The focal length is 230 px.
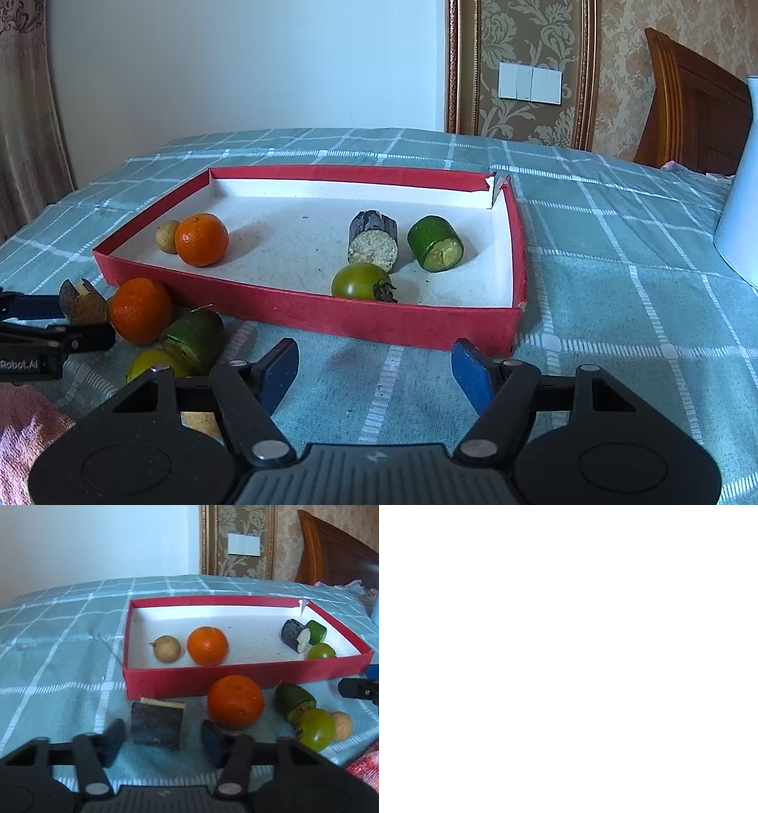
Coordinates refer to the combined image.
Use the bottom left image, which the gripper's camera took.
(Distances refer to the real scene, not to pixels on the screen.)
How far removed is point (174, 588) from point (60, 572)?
0.495 meters

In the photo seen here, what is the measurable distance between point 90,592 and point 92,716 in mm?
415

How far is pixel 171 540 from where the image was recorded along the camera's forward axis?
2.649 ft

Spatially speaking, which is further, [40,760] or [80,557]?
[80,557]

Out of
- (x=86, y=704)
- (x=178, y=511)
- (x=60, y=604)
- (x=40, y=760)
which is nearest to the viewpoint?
(x=40, y=760)

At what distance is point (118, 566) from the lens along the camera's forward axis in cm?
77.0

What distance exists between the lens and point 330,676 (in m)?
0.225

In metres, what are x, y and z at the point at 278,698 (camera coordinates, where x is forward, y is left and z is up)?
(0.180, -0.077, -0.032)

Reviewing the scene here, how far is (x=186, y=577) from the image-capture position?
1.961 ft

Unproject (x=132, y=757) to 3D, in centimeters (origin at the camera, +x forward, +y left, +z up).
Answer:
(14.1, 3.8, -6.7)

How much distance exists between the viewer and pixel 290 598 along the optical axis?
1.222ft

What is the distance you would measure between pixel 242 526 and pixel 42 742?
979mm

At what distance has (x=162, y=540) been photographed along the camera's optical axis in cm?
79.3

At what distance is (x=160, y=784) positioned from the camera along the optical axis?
126 mm

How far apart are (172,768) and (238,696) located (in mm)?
68

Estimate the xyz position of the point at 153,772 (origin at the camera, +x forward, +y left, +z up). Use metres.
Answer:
(0.133, 0.022, -0.073)

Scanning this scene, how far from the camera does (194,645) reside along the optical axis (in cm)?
22.0

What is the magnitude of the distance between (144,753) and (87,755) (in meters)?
0.076

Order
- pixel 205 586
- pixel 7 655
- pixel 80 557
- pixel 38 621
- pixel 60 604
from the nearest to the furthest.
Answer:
pixel 7 655, pixel 38 621, pixel 60 604, pixel 205 586, pixel 80 557

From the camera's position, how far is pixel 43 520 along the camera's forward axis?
1.830ft

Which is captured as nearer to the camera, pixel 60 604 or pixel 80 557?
pixel 60 604

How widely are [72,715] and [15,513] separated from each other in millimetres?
820
